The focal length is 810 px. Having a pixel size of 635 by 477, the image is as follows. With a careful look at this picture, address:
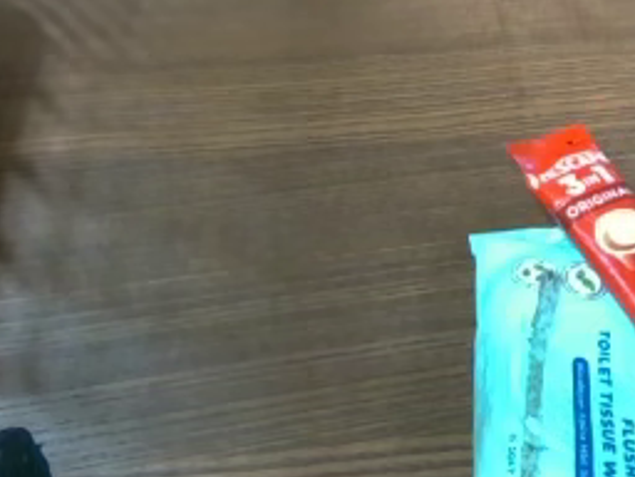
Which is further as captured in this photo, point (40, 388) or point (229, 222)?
point (229, 222)

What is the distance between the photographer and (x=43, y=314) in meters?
0.283

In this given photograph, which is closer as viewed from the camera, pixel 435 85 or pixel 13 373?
pixel 13 373

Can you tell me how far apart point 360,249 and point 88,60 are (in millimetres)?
152

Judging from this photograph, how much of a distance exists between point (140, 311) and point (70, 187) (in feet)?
0.208

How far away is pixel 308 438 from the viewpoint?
0.809 ft

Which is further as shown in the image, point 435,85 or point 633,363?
point 435,85

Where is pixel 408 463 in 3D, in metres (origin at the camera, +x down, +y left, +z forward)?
(0.065, -0.027, 0.238)

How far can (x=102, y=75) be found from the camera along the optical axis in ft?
1.142

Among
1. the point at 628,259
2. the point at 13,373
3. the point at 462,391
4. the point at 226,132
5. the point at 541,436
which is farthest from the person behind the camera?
the point at 226,132

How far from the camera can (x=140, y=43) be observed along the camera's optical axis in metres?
0.358

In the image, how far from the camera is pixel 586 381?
0.212m

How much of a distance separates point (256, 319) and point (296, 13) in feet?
0.504

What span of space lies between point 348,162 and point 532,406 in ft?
0.426

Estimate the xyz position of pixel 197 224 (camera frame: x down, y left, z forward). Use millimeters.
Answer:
(-5, 41, 298)

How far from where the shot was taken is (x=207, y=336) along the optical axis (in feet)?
0.888

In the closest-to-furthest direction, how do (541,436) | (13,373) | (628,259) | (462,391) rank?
(541,436)
(628,259)
(462,391)
(13,373)

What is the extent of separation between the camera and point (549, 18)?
34.4 centimetres

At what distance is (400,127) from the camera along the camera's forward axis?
31.4cm

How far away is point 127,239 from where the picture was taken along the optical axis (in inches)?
11.70

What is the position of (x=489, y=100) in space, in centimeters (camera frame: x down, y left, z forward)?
(-5.6, -7.0, 31.8)

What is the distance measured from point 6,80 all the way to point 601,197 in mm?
245

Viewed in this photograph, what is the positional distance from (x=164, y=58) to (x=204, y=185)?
0.074 m
